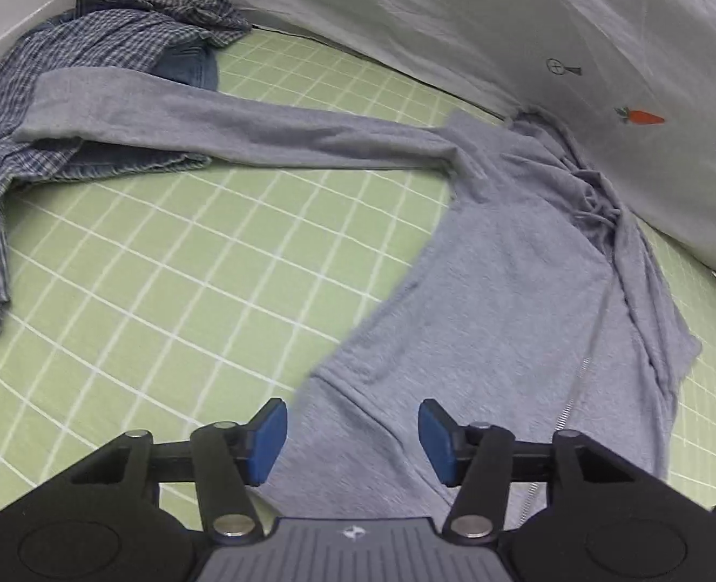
(1) From the camera, how far is the surface at column 132, row 489? Measure in mm.
Solution: It's roughly 65 mm from the lens.
(2) 150 mm — is the surface at column 65, row 170 closer than that to the camera? Yes or no?
Solution: no
(3) If I'm looking through this camera, how far away is the surface at column 499, row 14? Measure in mm.
Solution: Close to 431 mm.
(4) Please tell me the depth of the surface at column 144, row 399 as seen from the camera. Measure in mm.
Solution: It's roughly 223 mm from the lens.
(5) Give the depth of the surface at column 29, row 173 relative to the camera. Measure in mm.
Solution: I'd say 243 mm.
(6) Can you tell how far the surface at column 95, row 343 is from the camera? Measure in mm.
Solution: That's 231 mm.
(7) Quick one: depth of the surface at column 385, row 57? Measure in mm.
Solution: About 537 mm from the camera.
